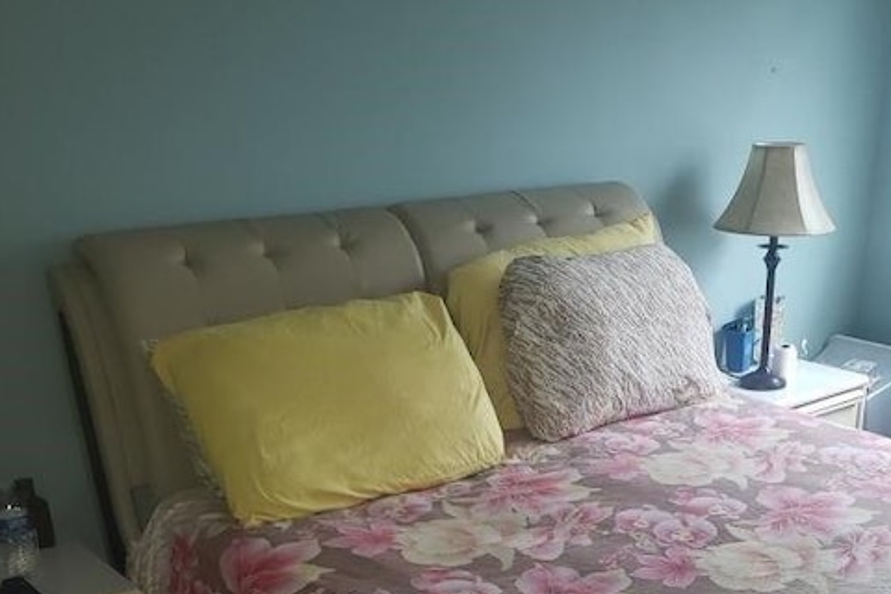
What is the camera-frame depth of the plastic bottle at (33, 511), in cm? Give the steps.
Edge pixels: (18, 477), (53, 547)
Actual size parallel to the image plane ≈ 14.5 cm
Size in the image = √((53 − 18)² + (547 − 477)²) = 78 px
Focal length ≈ 980 px
Distance from the camera = focal length × actual size ÷ size in the image = 980 × 14.5 ÷ 78 = 182.2 cm
